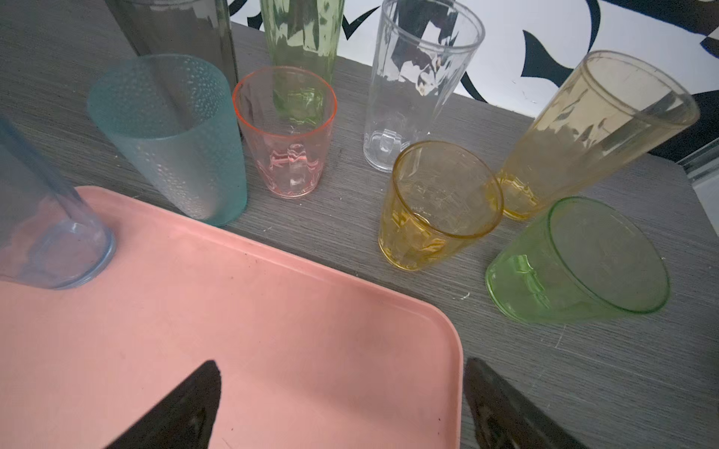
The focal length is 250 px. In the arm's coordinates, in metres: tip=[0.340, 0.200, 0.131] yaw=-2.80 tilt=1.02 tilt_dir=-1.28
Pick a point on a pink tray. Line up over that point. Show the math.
Pink tray: pixel (338, 357)
Going straight down, the gripper lands at: (330, 380)
Error right in the image ≈ 0.005 m
Error up in the image ≈ 0.015 m
Image right, in the arm's axes = (cos(yaw), sin(yaw)) = (cos(-2.80), sin(-2.80)) = (-0.942, -0.335)
Image up, in the arm's axes = (-sin(yaw), cos(yaw)) = (0.335, -0.942)
Move = error right × image right + error up × image up = 0.005 × (-0.942, -0.335) + 0.015 × (0.335, -0.942) = (0.000, -0.016) m
Goal = tip + move = (0.340, 0.200) + (0.000, -0.016) = (0.340, 0.184) m
Length of the move = √(0.000² + (-0.016)²) = 0.016 m
Lined up already (within 0.02 m)? 0.016 < 0.02, so yes
